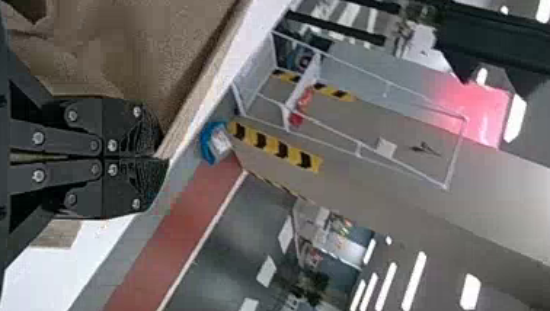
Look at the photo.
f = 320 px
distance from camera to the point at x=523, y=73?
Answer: 1.81 meters.
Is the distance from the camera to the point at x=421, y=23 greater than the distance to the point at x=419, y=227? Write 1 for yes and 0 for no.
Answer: 1
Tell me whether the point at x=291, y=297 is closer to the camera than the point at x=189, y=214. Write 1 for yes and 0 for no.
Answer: 0
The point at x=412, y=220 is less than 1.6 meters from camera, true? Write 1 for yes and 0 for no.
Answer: 0
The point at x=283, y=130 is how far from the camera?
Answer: 2.37 meters.
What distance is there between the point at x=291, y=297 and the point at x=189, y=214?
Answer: 13.08 meters.
